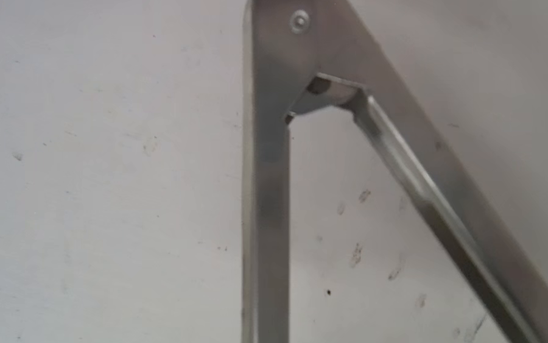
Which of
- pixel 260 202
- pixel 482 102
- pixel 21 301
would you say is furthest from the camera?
pixel 482 102

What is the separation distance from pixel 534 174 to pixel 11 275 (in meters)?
0.23

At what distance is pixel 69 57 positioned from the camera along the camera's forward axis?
17.8 centimetres

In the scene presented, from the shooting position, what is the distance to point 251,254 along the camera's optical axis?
0.08 m

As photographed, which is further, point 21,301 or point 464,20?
point 464,20

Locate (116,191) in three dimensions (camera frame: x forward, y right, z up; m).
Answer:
(0.172, -0.067, -0.008)

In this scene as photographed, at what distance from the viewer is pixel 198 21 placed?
185 millimetres

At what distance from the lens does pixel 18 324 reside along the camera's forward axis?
16.1 cm

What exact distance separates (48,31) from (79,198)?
0.07m

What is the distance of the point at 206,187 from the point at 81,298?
2.61 inches

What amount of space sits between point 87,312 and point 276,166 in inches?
4.97

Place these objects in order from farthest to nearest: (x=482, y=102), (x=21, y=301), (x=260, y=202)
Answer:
(x=482, y=102) > (x=21, y=301) > (x=260, y=202)

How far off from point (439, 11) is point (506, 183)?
80 millimetres

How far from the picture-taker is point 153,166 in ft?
0.57

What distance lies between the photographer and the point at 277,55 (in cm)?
8.1

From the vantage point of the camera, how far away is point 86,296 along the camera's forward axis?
165 mm

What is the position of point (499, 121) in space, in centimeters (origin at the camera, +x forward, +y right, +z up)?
(19.2, 10.3, 2.1)

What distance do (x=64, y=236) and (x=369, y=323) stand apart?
0.433 ft

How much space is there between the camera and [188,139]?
17.8cm

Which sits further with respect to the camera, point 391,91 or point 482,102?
point 482,102

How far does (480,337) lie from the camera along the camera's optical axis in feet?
0.58

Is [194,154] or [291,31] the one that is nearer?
[291,31]

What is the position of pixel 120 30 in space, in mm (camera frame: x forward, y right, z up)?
(182, -69, 58)
